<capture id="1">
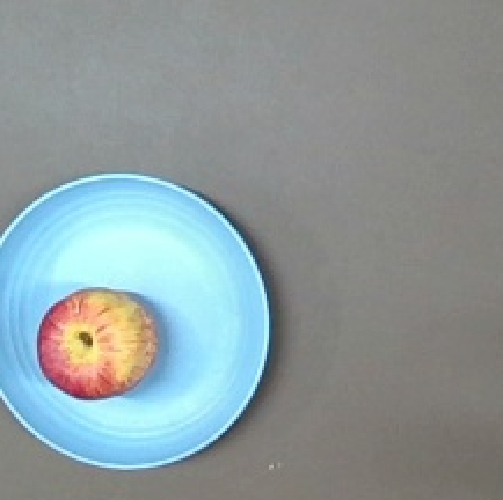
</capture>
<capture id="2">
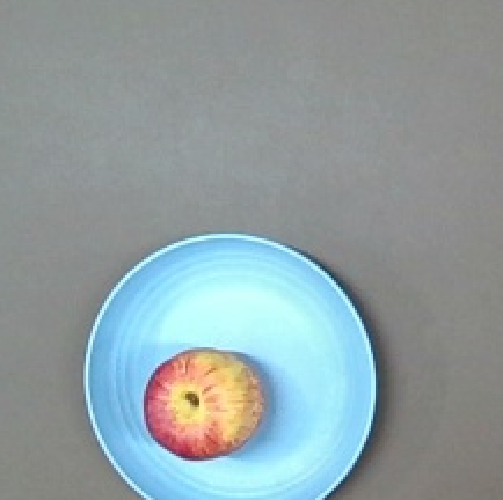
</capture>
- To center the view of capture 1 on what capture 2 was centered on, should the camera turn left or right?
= left
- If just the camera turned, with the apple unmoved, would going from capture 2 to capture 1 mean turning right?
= yes
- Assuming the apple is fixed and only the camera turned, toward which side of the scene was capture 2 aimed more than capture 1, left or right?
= left
